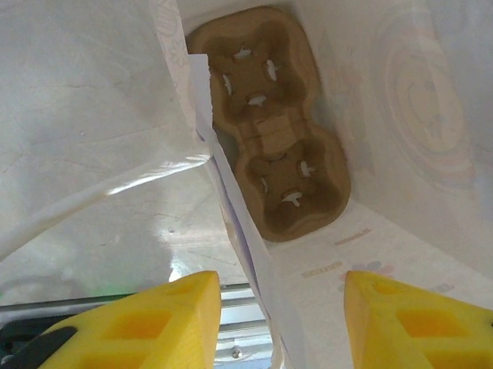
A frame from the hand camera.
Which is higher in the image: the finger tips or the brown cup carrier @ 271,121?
The brown cup carrier @ 271,121 is higher in the image.
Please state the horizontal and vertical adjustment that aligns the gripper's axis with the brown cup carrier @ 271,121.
To line the gripper up with the brown cup carrier @ 271,121 in its own frame, it should move 0.008m left and 0.040m down.
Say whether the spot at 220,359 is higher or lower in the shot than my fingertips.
In the shot, the spot at 220,359 appears lower than the fingertips.
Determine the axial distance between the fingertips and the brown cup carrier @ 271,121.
For the fingertips to be even with the brown cup carrier @ 271,121, the arm must advance 0.238m.
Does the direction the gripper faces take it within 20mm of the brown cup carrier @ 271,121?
no
